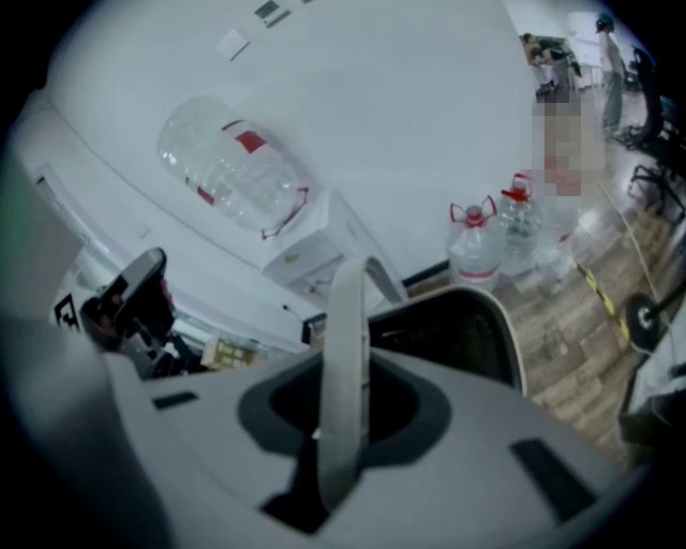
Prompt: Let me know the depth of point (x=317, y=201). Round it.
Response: Around 19 in.

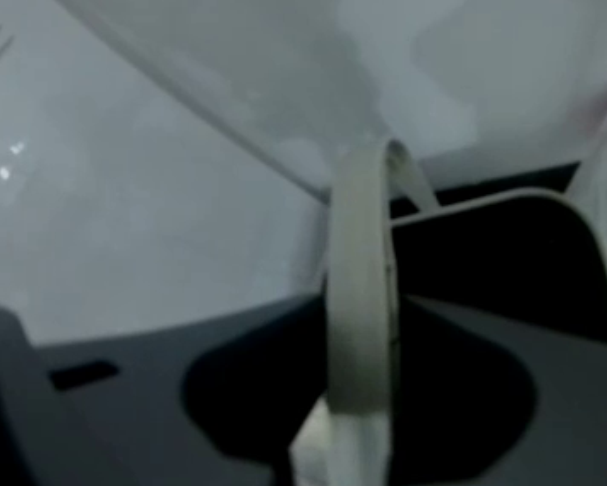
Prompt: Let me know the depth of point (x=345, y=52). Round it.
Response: Around 6 in.

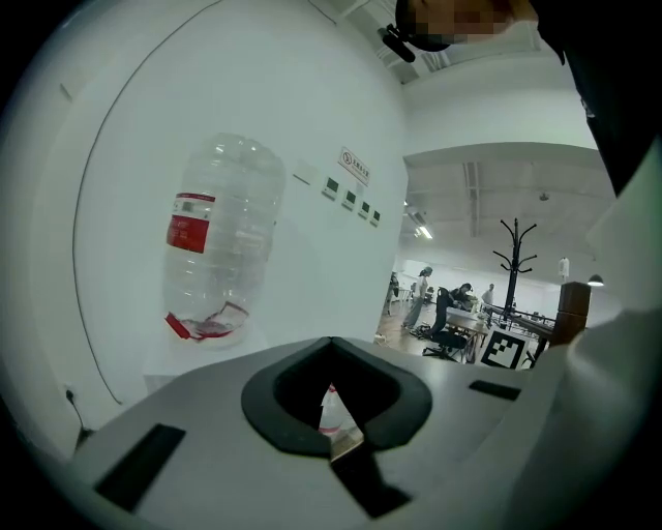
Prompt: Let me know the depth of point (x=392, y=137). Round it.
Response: Around 41 in.

